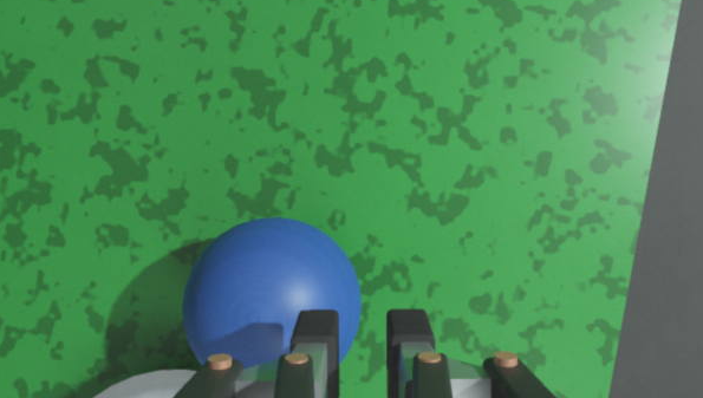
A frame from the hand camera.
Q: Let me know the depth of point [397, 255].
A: Approximately 0.243 m
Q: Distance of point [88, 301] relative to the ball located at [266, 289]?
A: Approximately 0.095 m
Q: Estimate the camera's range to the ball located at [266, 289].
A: Approximately 0.190 m
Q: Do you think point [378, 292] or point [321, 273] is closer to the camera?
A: Point [321, 273]
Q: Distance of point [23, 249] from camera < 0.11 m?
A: No
